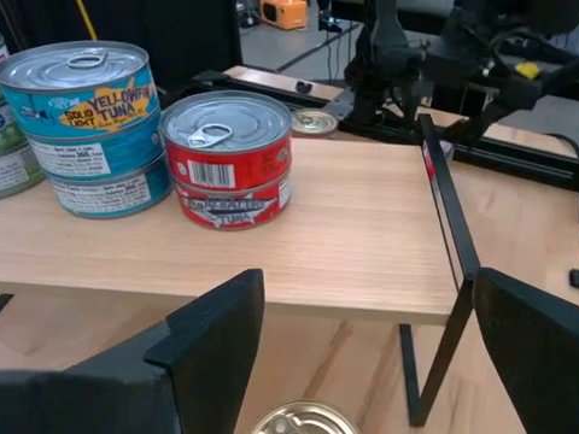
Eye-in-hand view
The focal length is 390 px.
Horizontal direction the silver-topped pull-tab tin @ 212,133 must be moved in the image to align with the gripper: right.
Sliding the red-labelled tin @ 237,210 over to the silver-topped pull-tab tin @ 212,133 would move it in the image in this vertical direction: up.
